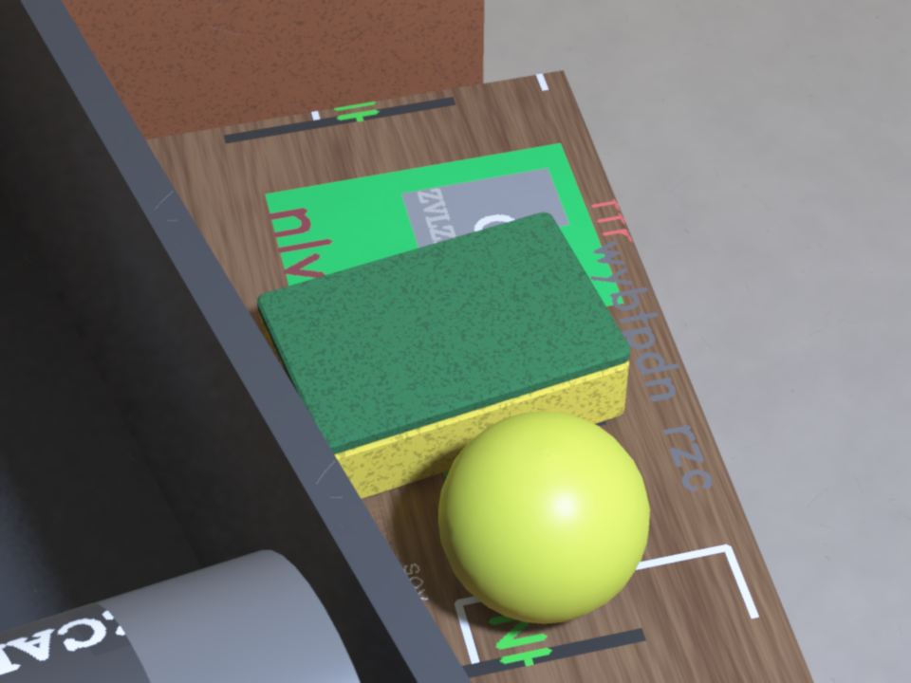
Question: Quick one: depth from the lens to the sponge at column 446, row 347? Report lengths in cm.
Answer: 71.4 centimeters

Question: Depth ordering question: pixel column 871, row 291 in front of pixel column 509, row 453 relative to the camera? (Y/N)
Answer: N

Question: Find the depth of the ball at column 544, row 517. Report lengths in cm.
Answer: 63.8 centimeters

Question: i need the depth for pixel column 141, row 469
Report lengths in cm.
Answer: 72.1 centimeters

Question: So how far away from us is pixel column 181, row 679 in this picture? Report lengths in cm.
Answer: 42.9 centimeters

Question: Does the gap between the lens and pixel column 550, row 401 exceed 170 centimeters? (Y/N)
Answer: N

